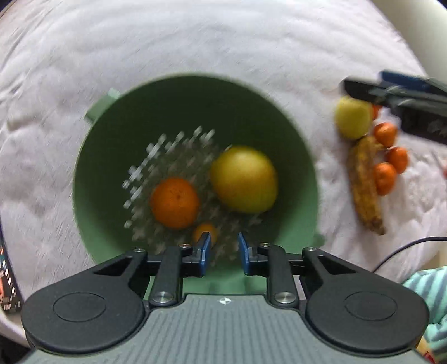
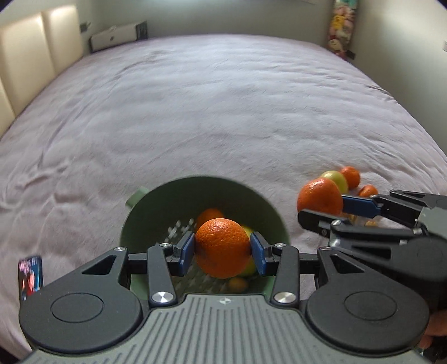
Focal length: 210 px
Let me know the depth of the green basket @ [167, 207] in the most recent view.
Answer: 28.7 cm
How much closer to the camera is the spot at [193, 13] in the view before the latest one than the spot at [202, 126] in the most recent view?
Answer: 20.7 cm
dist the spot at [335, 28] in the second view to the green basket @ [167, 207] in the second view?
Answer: 261.8 cm
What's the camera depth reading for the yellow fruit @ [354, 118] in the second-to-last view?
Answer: 23.9 cm
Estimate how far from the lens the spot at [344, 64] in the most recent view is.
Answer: 97.9 cm
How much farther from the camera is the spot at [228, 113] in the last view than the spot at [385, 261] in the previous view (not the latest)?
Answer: 27.8 cm
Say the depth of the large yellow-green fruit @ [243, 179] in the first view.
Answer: 18.0 cm
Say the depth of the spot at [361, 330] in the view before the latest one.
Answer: 3.5 cm
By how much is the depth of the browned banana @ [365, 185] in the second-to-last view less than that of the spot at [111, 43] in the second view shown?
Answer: 111.6 cm
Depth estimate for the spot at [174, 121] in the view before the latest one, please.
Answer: 18.1 cm
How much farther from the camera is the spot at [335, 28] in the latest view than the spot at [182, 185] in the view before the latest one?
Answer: 140.2 cm
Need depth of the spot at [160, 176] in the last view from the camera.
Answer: 38.0 cm
